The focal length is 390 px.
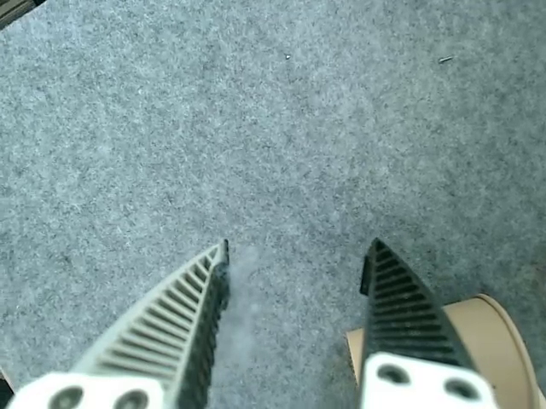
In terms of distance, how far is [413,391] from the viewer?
7.2 cm

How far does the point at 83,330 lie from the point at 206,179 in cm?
12.9

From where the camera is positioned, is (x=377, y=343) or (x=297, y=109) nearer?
(x=377, y=343)

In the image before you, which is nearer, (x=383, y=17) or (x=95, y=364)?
(x=95, y=364)

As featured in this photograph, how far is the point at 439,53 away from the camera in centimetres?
24.1

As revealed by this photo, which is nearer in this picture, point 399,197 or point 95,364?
point 95,364

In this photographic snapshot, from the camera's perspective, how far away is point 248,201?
244 millimetres

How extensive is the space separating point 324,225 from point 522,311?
0.463 ft

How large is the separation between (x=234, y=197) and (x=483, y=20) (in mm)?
189

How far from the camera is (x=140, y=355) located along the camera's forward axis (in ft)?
0.28

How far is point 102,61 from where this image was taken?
246mm

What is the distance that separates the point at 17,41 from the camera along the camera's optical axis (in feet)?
0.81

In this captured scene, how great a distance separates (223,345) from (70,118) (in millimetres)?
176

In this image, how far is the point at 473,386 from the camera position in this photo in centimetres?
7.4

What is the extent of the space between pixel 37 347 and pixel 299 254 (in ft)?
0.60

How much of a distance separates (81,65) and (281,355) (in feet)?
0.74

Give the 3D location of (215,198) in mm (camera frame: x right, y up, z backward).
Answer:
(-32, 2, -245)

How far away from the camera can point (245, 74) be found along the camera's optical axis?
0.24 m

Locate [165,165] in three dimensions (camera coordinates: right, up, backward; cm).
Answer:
(-6.4, 2.3, -24.7)

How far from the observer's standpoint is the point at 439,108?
243mm

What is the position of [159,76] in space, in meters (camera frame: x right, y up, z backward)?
(-0.066, 0.079, -0.244)
